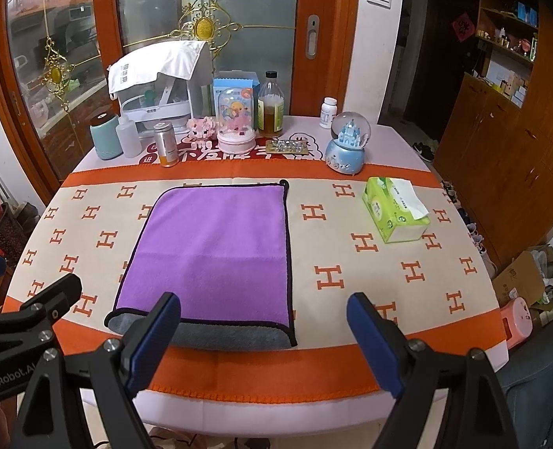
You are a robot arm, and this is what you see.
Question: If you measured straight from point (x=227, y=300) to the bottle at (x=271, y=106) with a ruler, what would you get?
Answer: around 52 centimeters

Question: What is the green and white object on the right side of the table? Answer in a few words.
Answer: A pack of tissues

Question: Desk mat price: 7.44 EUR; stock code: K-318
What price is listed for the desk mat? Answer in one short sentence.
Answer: The desk mat is listed at 7.44 EUR.

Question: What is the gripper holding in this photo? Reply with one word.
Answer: Nothing

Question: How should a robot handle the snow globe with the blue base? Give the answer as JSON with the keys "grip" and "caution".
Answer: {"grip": "hold it gently but firmly by the solid base", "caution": "avoid squeezing or knocking the clear dome, and keep it upright"}

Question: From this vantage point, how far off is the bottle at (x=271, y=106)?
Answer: around 61 centimeters

